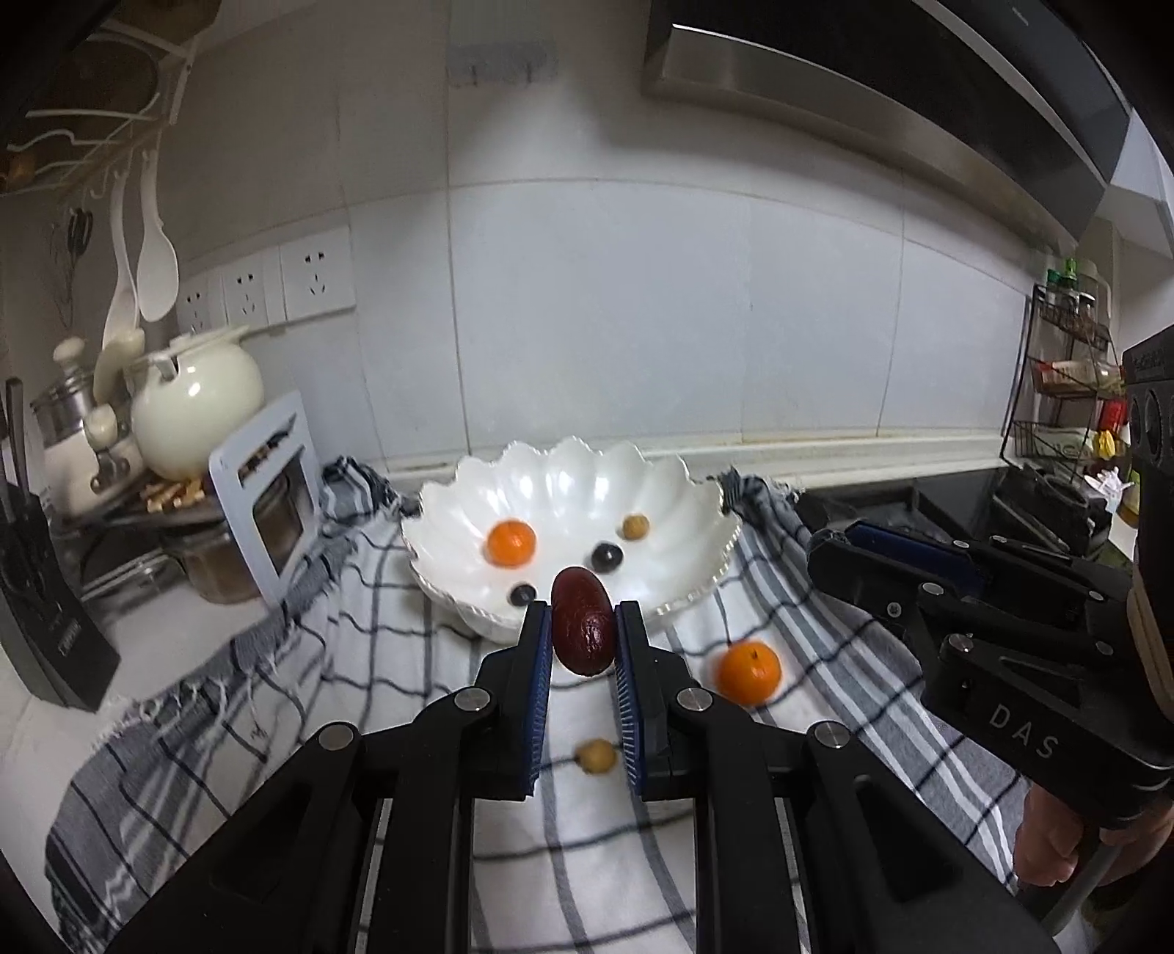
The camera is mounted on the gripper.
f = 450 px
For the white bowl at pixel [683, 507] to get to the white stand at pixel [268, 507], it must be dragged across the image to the left.
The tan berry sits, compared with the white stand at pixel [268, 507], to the right in the photo.
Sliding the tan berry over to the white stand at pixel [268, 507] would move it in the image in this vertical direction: up.
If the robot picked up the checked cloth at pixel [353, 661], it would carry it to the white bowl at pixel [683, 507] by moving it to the right in the frame.
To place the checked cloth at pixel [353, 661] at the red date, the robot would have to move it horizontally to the right in the image.
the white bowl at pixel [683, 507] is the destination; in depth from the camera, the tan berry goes farther
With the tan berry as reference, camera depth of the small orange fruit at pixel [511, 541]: farther.
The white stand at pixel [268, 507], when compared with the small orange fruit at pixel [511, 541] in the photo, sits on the left.
